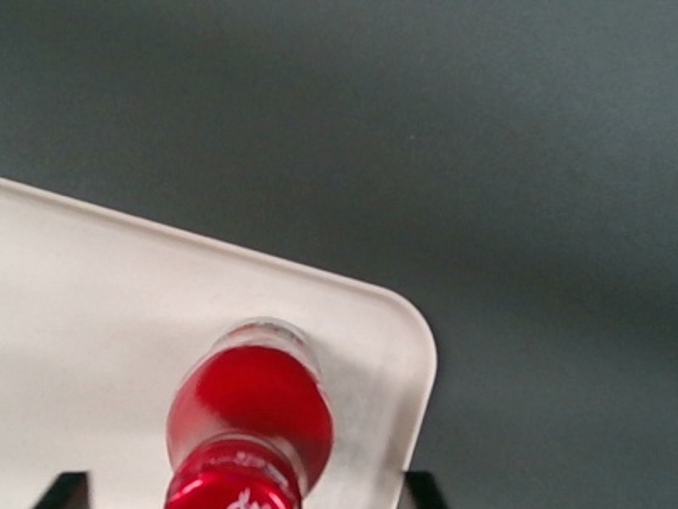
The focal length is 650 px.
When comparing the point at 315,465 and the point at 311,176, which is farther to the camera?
the point at 311,176

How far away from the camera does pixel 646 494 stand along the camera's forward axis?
314 millimetres

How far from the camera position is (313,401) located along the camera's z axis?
0.218m

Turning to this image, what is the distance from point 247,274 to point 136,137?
8.0 centimetres

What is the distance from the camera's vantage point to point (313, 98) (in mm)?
299

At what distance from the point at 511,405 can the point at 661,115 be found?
151mm

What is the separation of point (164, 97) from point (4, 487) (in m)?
0.192

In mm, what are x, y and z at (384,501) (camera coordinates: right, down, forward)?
(21, 114, 299)

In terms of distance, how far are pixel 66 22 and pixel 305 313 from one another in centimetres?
17.0

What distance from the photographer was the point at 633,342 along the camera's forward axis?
314mm

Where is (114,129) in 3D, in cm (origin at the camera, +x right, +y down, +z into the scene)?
(-10.2, -5.7, 28.8)

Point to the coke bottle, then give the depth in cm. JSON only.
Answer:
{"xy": [237, 489], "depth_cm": 15.2}

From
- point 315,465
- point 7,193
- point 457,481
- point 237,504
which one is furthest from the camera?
point 457,481

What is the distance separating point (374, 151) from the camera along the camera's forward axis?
0.990 feet

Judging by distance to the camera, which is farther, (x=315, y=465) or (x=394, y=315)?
(x=394, y=315)

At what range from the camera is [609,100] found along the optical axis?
12.38 inches

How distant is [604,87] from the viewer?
0.314 meters

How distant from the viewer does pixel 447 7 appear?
1.005 feet
